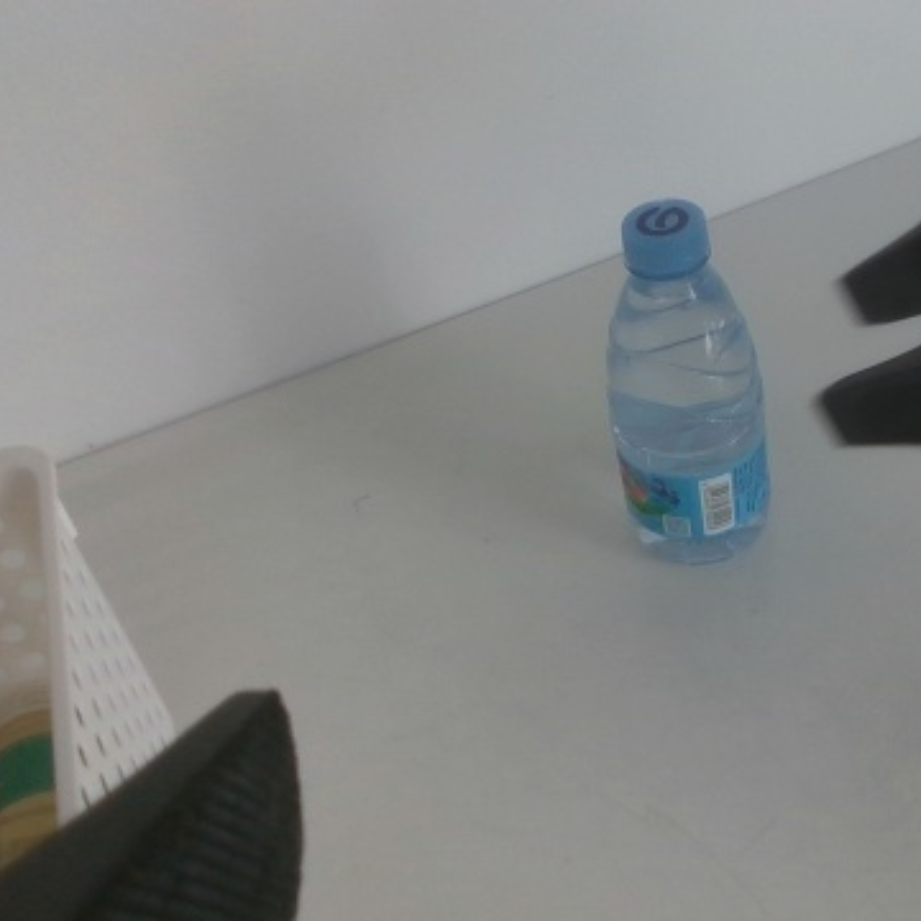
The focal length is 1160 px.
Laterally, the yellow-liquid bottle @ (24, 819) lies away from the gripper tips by 7.8 inches left.
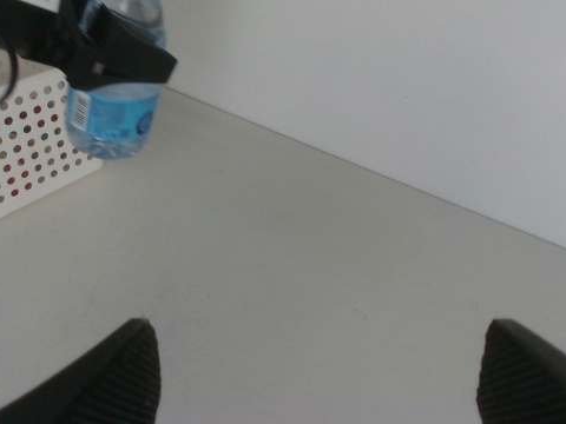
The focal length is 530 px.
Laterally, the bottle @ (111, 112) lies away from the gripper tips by 5.1 inches left.
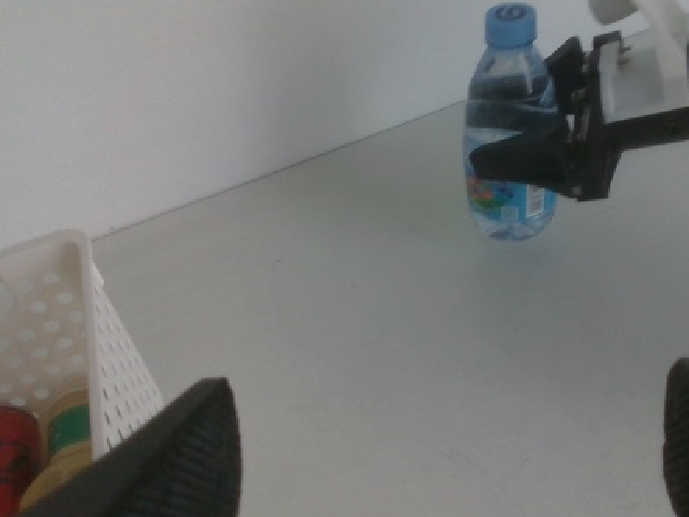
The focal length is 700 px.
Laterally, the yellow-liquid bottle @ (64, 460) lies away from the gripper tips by 8.0 inches left.
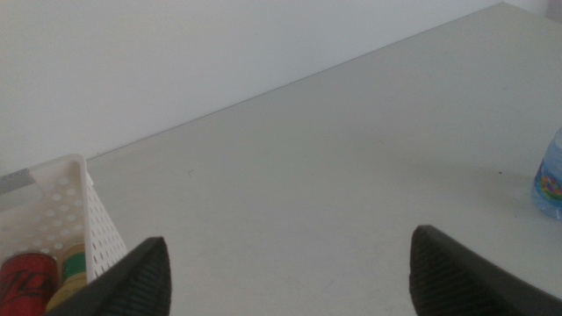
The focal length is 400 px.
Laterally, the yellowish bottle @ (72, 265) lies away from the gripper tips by 8.6 inches left.
